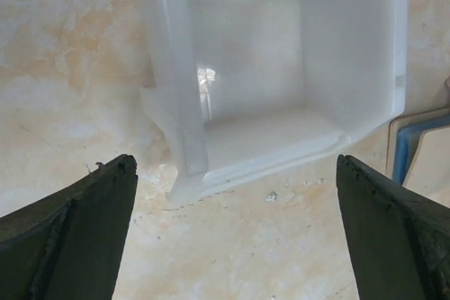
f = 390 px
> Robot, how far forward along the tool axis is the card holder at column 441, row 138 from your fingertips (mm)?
95
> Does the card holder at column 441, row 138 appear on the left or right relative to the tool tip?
right
